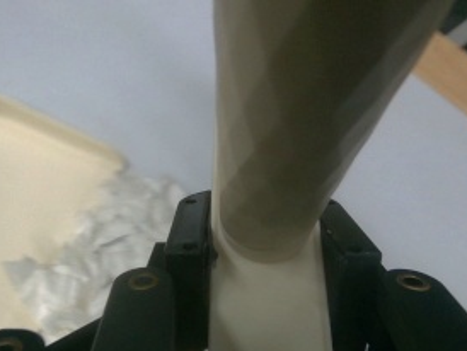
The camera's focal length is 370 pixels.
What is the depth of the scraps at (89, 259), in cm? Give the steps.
Real span ≈ 9.2 cm
Edges: (29, 308), (179, 188)
Span in the image = √((179 − 29)² + (308 − 188)²) = 192 px
Depth = focal length × real span ÷ span in the image = 370 × 9.2 ÷ 192 = 17.7 cm
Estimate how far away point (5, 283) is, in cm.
19.2
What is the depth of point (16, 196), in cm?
21.1
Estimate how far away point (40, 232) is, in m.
0.20
